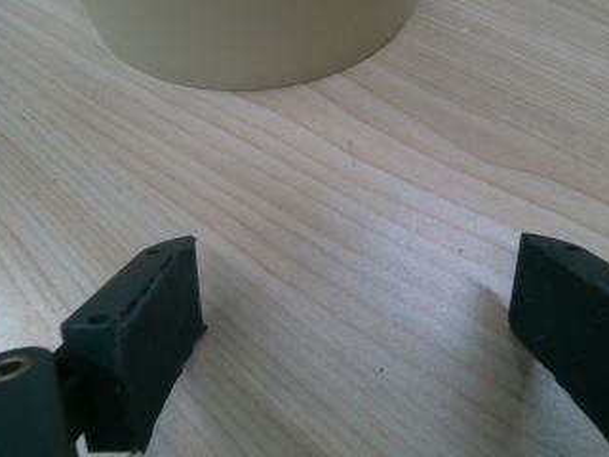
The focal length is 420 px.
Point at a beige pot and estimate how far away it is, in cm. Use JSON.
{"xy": [248, 37], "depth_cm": 12.4}
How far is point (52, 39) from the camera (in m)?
0.156
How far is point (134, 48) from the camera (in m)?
0.138
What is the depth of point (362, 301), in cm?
10.5
